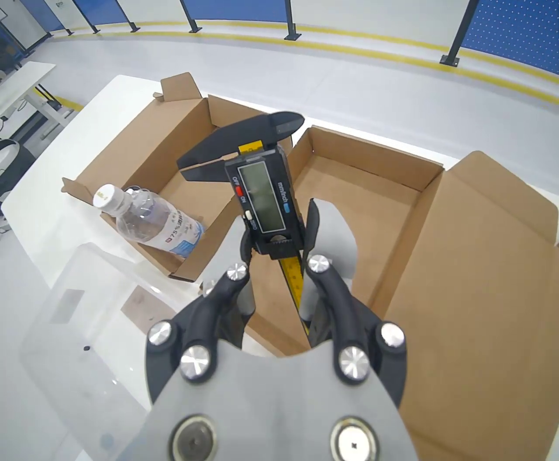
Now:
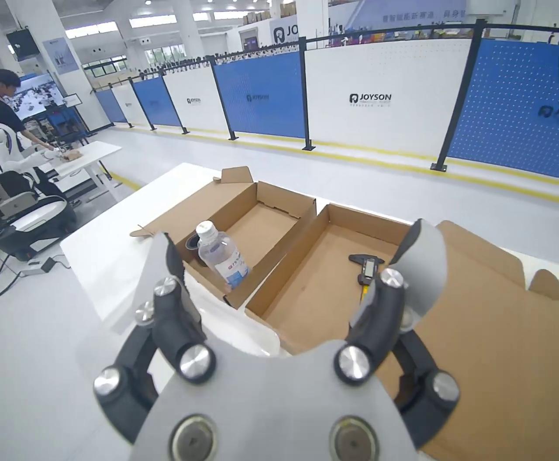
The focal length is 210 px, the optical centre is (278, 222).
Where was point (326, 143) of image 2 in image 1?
[315, 28]
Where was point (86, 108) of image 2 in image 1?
[14, 21]
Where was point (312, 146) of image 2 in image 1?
[297, 34]
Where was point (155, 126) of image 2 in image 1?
[98, 27]
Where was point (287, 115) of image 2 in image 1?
out of view
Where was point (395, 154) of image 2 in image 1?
[399, 42]
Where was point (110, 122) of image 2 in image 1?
[46, 32]
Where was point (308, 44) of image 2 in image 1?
out of view
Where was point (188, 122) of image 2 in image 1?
[136, 16]
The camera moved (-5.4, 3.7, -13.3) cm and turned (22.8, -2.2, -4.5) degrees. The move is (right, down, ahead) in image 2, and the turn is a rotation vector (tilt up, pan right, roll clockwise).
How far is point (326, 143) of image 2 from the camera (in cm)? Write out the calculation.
In image 1: (315, 28)
Lens distortion: too large to triangulate
Estimated depth ≈ 265.1 cm
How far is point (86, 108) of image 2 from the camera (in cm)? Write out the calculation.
In image 1: (14, 21)
Lens distortion: too large to triangulate
Estimated depth ≈ 530.3 cm
